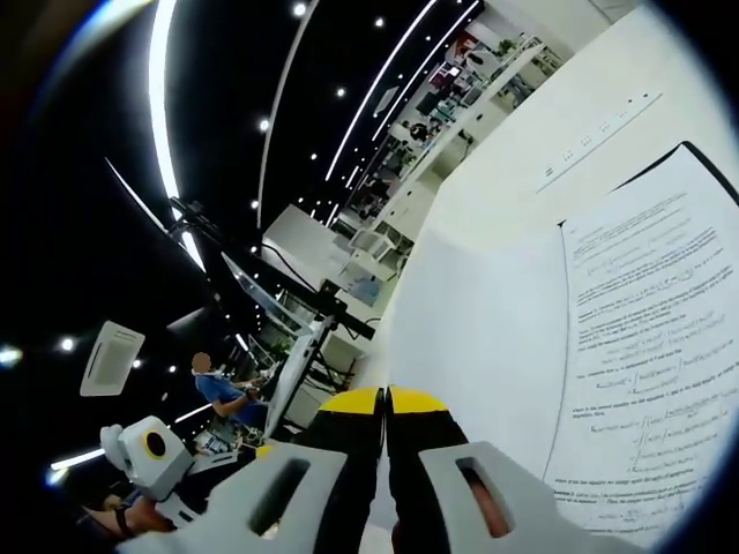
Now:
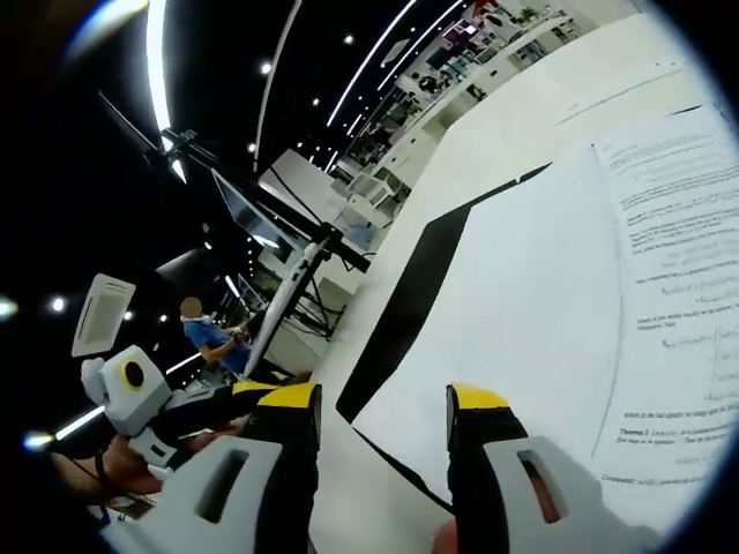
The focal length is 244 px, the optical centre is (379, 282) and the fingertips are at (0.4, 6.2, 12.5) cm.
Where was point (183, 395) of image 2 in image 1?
[205, 460]
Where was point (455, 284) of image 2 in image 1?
[436, 357]
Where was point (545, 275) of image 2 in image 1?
[507, 360]
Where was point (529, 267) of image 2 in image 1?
[495, 351]
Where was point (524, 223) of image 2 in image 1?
[496, 307]
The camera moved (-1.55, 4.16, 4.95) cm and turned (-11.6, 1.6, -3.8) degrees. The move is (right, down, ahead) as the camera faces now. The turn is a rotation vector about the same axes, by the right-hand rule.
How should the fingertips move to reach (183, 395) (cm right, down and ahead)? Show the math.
In image 1: (205, 460)
Lens distortion: too large to triangulate
Depth: about 16.8 cm
Right of the camera: about -20.0 cm
Down from the camera: about 11.5 cm
From the fingertips = (right, down, depth) - fingertips = (-20.0, 11.5, 16.8) - (0.4, 6.2, 12.5) = (-20.4, 5.3, 4.3) cm
If I closed now, would that point be between the fingertips? no
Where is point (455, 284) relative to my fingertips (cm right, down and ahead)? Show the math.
In image 1: (436, 357)
Lens distortion: too large to triangulate
Depth: about 23.7 cm
Right of the camera: about 7.7 cm
Down from the camera: about 0.2 cm
From the fingertips = (right, down, depth) - fingertips = (7.7, 0.2, 23.7) - (0.4, 6.2, 12.5) = (7.3, -6.0, 11.2) cm
If I closed now, would that point be between the fingertips? no
